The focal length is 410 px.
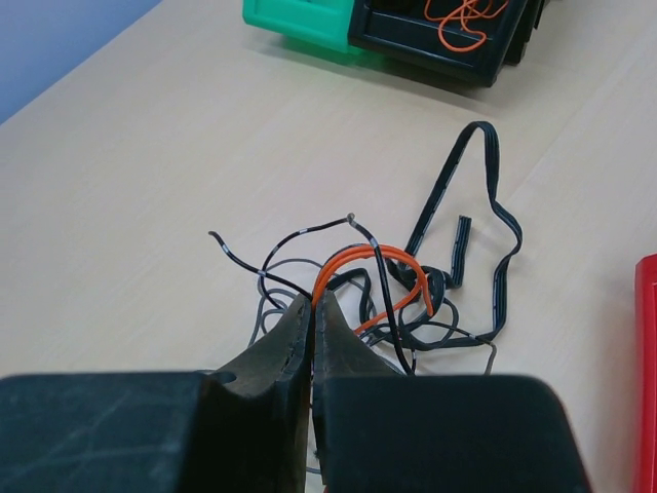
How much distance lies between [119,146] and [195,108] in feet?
0.262

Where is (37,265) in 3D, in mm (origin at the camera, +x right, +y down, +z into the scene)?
(-237, 13, 324)

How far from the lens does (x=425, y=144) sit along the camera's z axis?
28.9 centimetres

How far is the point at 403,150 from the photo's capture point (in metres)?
0.291

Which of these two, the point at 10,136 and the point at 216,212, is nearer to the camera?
the point at 216,212

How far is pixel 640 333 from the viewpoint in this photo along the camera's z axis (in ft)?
0.576

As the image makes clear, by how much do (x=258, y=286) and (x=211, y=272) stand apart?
3.8cm

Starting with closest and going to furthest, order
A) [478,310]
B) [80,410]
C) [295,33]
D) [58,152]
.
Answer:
[80,410], [478,310], [295,33], [58,152]

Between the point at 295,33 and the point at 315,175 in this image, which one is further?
the point at 295,33

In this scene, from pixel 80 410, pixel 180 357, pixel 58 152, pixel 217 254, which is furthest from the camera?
pixel 58 152

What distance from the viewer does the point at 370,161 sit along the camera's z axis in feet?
0.962

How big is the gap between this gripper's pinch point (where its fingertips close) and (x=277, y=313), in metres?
0.108

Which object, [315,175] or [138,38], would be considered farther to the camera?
[138,38]

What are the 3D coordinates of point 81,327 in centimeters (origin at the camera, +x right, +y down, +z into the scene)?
(-17.5, 5.5, 28.2)

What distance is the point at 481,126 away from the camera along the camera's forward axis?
24.7cm

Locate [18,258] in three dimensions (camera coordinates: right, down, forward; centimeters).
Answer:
(-25.9, 0.7, 33.3)

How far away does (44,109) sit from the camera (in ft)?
1.454

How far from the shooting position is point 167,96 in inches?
15.67

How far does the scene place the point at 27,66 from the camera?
1.568 feet

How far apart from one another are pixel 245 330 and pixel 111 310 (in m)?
0.107

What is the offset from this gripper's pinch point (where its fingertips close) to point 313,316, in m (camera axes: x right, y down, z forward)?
(0.000, 0.000, -0.032)

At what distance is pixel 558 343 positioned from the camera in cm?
20.4

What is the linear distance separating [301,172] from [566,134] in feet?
0.599

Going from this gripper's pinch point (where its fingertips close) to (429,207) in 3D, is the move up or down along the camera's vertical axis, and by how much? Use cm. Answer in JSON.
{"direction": "up", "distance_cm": 4.5}

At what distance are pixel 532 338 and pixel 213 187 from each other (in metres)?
0.245

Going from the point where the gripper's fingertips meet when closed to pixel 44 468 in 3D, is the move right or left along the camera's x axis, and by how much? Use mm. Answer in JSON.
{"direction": "left", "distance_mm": 16}

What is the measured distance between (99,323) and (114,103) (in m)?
0.251
